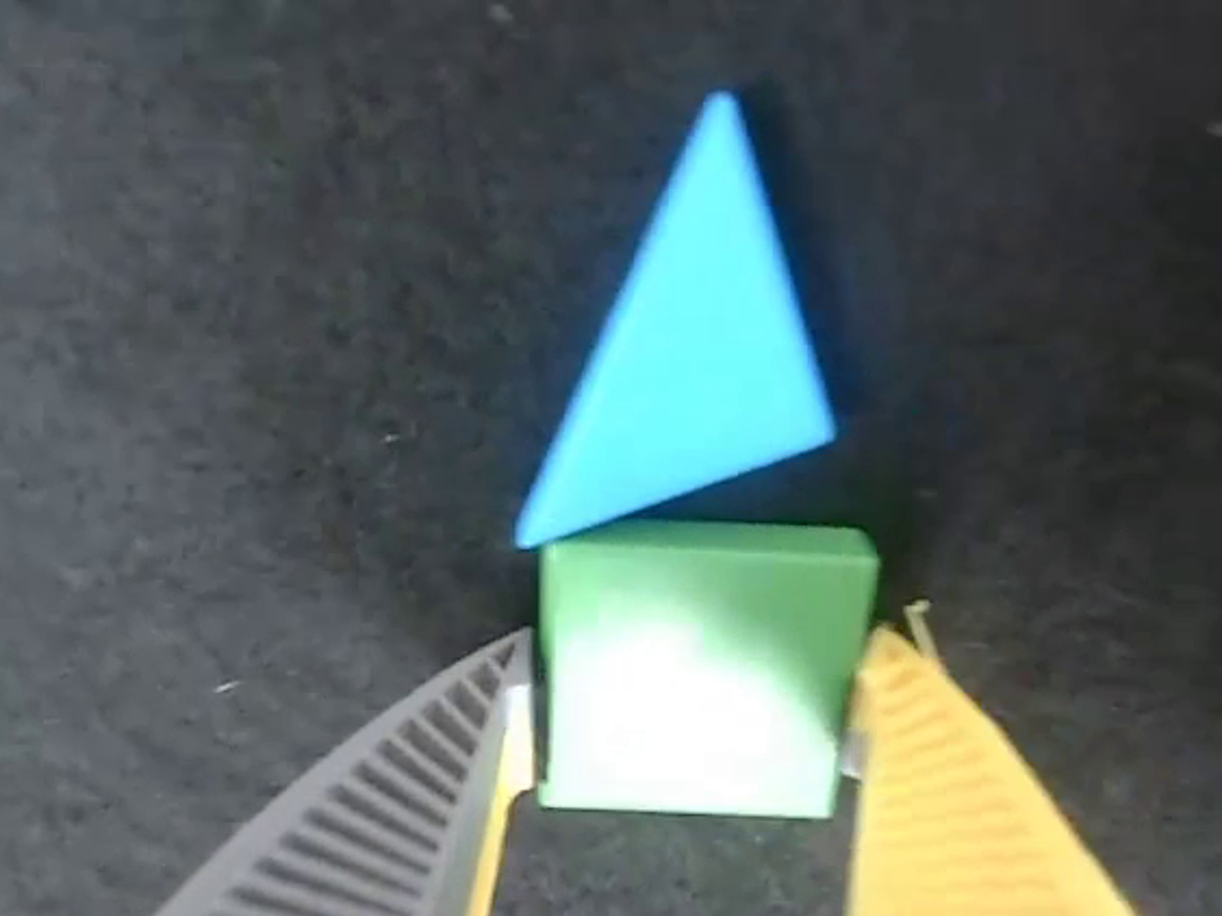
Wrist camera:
> Tell me if the green square is wider than 7 cm. Write 1 for yes and 0 for no.
0
